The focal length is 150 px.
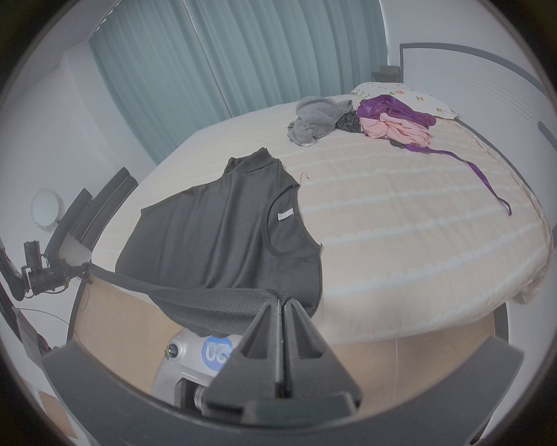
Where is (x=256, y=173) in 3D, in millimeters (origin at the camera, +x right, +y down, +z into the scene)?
(-57, -134, 392)

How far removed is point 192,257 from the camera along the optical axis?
0.900 ft

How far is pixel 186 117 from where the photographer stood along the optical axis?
4.634 ft

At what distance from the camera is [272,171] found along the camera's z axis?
1.250 feet

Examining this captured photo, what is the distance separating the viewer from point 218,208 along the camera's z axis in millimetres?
351

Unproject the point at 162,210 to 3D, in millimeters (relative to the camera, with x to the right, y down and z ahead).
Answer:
(-391, -44, 430)

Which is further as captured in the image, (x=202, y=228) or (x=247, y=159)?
(x=247, y=159)

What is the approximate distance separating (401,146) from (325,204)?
0.339 m

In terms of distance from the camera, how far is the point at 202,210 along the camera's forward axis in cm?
36.3

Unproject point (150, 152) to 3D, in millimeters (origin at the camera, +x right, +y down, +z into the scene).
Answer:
(-2046, -1133, 1801)

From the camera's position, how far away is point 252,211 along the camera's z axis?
1.021 ft

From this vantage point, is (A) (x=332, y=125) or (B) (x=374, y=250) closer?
(B) (x=374, y=250)

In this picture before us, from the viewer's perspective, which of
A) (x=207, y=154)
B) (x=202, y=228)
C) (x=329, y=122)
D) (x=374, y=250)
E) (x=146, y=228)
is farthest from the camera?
(x=207, y=154)

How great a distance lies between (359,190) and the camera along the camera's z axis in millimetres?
280

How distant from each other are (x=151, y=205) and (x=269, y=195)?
1.633ft

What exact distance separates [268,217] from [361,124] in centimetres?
46.7

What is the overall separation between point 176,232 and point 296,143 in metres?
0.442

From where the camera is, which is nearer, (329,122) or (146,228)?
(146,228)

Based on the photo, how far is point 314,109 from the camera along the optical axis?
16.45 inches

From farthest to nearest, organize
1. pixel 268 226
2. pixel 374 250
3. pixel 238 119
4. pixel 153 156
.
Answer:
pixel 153 156, pixel 238 119, pixel 268 226, pixel 374 250

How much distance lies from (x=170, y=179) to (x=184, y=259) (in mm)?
535

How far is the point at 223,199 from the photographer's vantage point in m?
0.366

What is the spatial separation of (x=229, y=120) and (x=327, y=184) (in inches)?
48.52
